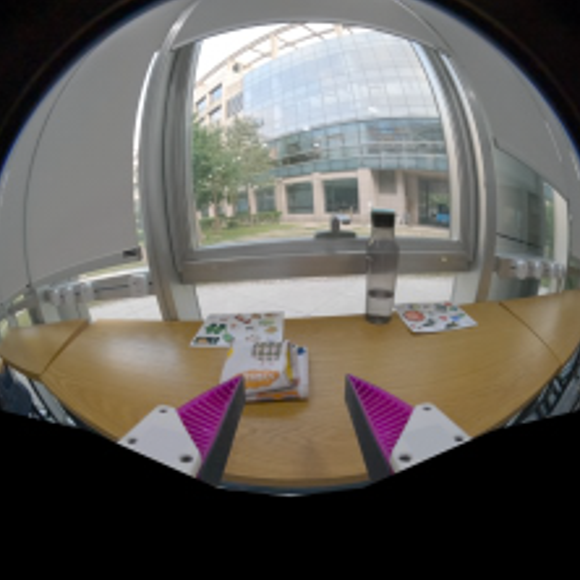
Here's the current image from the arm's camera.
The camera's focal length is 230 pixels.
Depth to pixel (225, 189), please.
57.5 cm
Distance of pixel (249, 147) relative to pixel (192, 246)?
32.1 cm
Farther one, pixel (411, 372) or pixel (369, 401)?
Pixel (411, 372)
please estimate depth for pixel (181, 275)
62.1 cm
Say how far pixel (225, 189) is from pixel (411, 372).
62.2 cm
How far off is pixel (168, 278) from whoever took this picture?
56.3 cm
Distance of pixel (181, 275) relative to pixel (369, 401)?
63.4 cm
